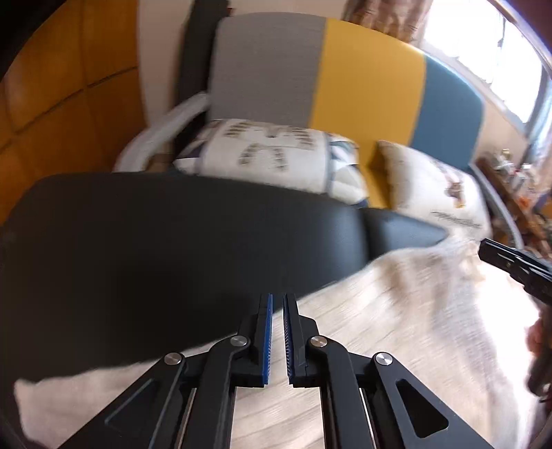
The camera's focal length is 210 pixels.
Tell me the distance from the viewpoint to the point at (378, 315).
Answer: The camera is 0.15 metres from the point at (378, 315).
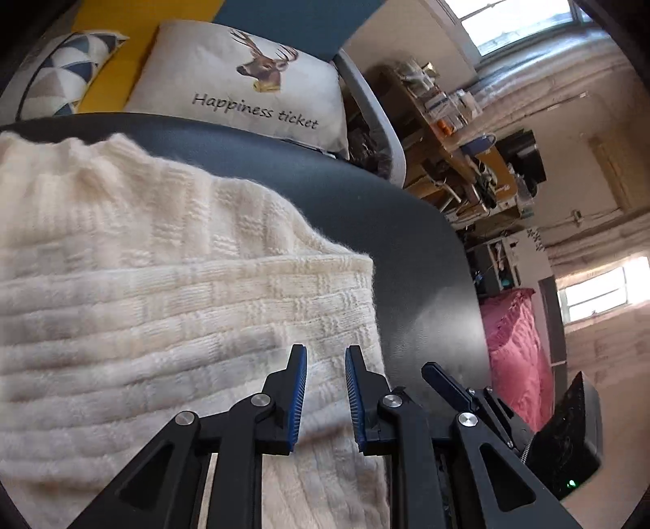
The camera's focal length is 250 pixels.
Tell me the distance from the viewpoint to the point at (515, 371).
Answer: The camera is 0.66 metres from the point at (515, 371).
